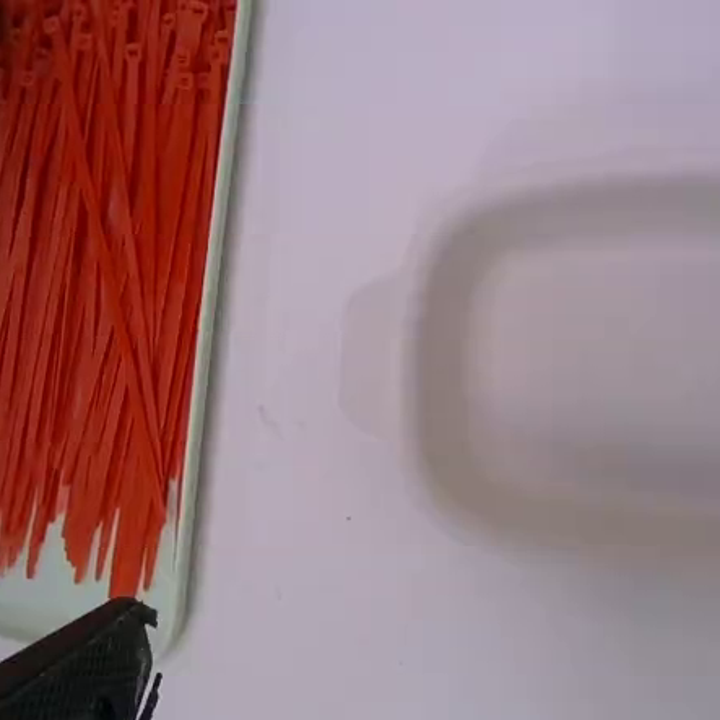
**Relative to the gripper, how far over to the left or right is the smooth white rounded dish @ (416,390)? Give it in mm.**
14 millimetres left.

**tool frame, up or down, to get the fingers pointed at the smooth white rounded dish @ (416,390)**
Down.

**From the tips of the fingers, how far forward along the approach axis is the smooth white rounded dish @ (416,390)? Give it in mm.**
154 millimetres.

